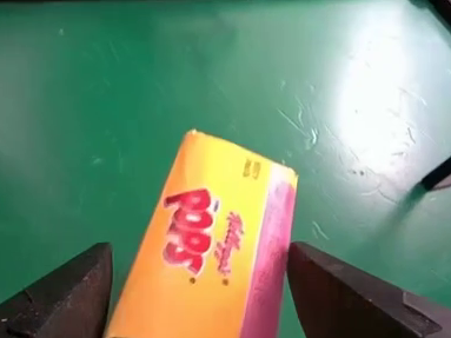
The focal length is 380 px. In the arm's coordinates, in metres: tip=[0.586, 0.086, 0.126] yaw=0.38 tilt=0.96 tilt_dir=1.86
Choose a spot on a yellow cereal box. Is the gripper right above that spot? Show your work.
Yellow cereal box: at (211, 253)
Spot straight below the gripper: (210, 262)
Offset right in the picture ≈ -0.002 m
Offset up in the picture ≈ -0.003 m
Picture right, in the arm's axes = (cos(yaw), sin(yaw)) = (cos(0.38), sin(0.38)) = (0.929, 0.371)
Picture up, in the arm's axes = (-sin(yaw), cos(yaw)) = (-0.371, 0.929)
Move = offset right × picture right + offset up × picture up = -0.002 × (0.929, 0.371) + (-0.003) × (-0.371, 0.929) = (-0.001, -0.004) m
Goal = tip + move = (0.586, 0.086) + (-0.001, -0.004) = (0.585, 0.082) m
Distance to move = √((-0.001)² + (-0.004)²) = 0.004 m
Lined up (within 0.02 m)? 0.004 < 0.02, so yes
